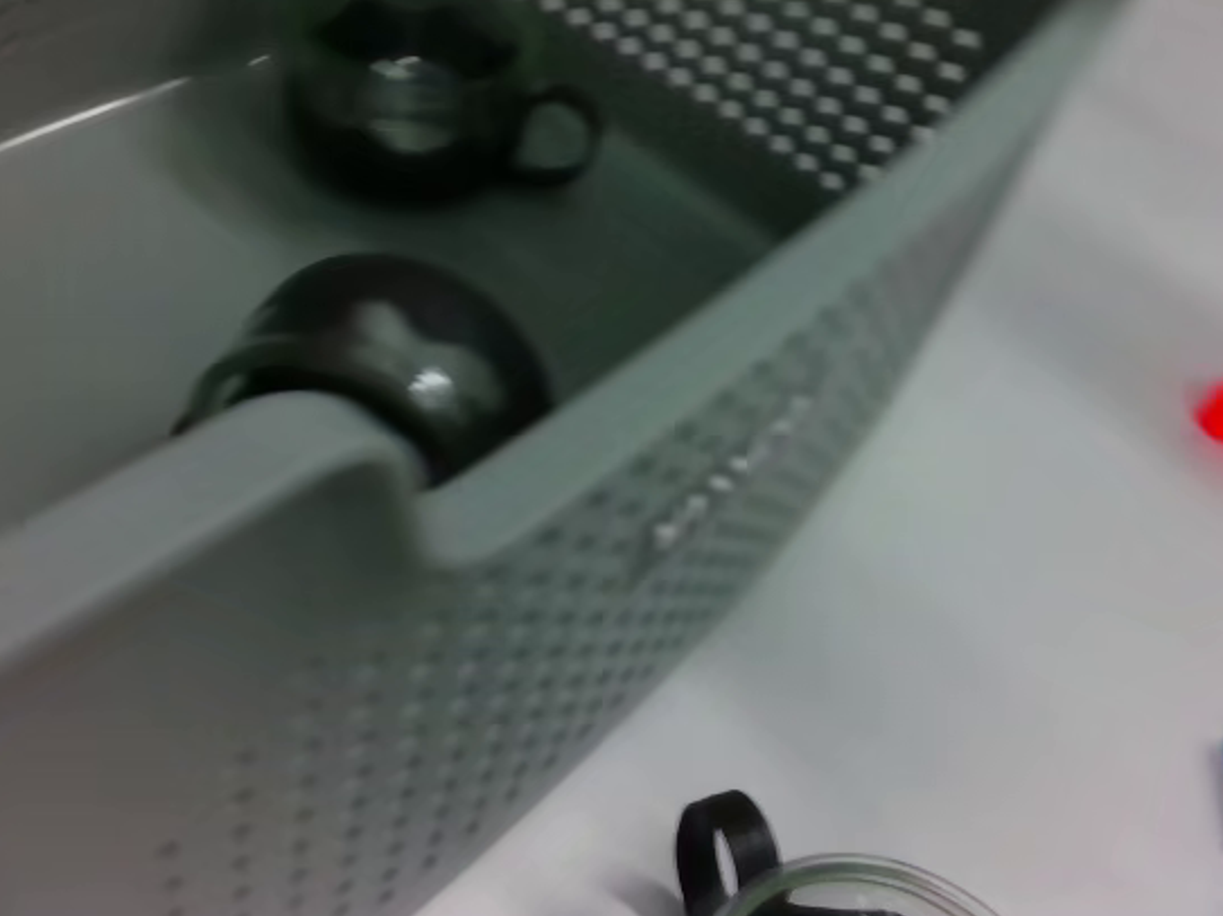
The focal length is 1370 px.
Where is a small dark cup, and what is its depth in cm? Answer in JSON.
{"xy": [418, 100], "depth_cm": 40.1}
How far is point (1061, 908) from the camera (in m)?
0.312
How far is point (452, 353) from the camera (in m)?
0.295
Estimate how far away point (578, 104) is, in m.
0.428
